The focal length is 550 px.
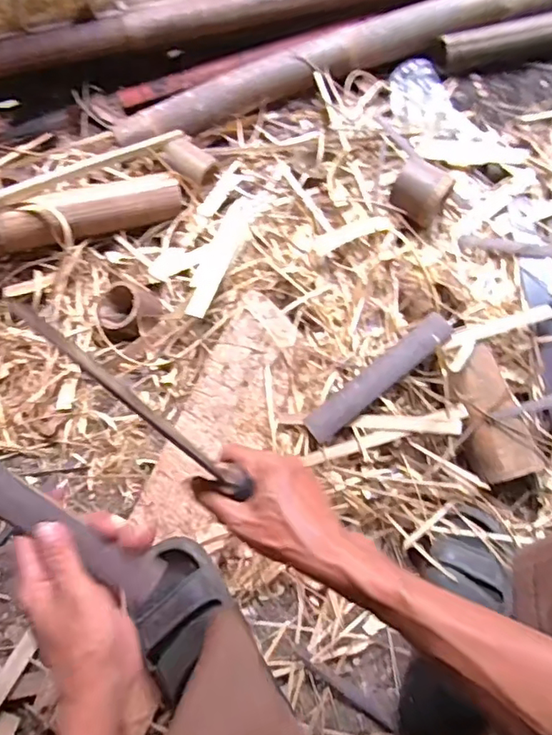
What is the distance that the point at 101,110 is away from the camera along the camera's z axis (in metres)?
0.98

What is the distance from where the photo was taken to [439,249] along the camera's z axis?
2.780ft

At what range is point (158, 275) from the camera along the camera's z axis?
0.84m

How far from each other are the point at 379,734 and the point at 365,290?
0.54m

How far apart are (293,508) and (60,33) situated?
910mm

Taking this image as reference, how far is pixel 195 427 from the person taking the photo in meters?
0.72

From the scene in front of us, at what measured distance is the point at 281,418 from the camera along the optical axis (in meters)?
0.71

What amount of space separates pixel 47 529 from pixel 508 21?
3.601 feet

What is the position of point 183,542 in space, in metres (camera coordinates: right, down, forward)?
(-0.103, 0.197, 0.635)

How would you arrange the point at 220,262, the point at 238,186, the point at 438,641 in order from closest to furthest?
the point at 438,641 < the point at 220,262 < the point at 238,186

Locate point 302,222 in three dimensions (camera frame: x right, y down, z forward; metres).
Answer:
(0.041, -0.225, 0.844)

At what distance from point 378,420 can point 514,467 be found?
0.565 feet

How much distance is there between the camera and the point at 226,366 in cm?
74.5

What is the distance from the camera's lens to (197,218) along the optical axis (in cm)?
88.3

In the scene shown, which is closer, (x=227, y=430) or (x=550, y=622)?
(x=550, y=622)

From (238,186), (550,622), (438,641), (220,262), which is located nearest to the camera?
(438,641)

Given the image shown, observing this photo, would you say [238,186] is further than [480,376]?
Yes

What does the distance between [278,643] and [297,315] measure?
0.41 meters

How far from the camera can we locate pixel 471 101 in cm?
96.8

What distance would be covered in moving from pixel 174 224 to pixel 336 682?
67.0 centimetres

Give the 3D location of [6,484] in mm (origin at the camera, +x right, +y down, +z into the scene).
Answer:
(-195, 85, 411)

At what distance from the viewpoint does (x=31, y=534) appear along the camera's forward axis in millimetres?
408

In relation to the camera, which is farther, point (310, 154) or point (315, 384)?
point (310, 154)
